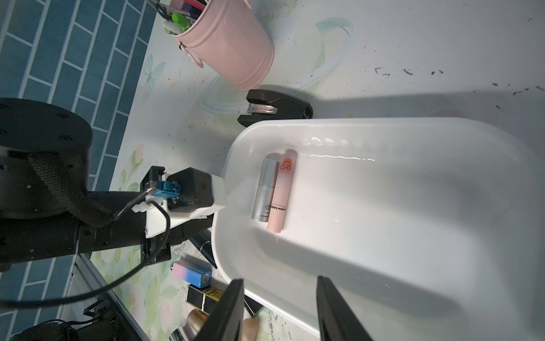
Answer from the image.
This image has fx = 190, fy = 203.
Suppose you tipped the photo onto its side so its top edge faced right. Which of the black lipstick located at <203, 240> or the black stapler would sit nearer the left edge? the black lipstick
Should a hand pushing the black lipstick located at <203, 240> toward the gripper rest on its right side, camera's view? no
